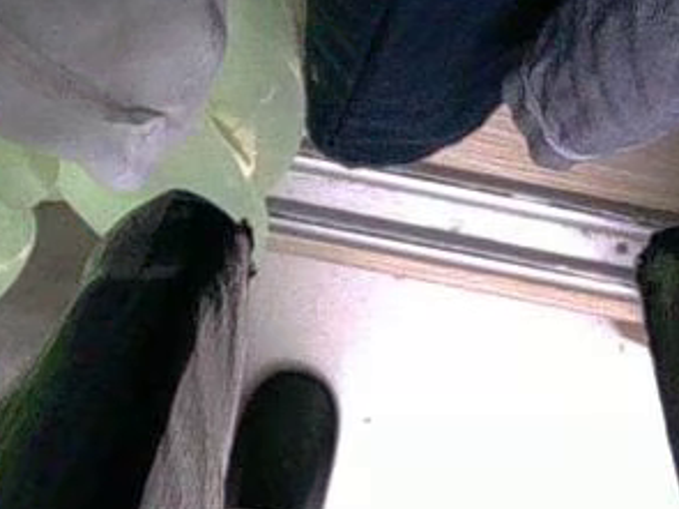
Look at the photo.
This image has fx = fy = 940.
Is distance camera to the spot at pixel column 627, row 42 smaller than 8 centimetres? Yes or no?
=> No.
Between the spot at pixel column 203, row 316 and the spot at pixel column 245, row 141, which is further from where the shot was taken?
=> The spot at pixel column 245, row 141.
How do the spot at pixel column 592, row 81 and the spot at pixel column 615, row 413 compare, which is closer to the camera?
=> The spot at pixel column 592, row 81.
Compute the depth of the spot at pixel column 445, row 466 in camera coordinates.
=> ~65.5 centimetres.
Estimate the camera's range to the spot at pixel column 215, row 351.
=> ~8.3 centimetres.
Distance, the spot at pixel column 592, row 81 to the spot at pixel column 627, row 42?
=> ~2.0 centimetres.
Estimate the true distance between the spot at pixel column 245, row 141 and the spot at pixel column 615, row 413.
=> ~37.8 centimetres.
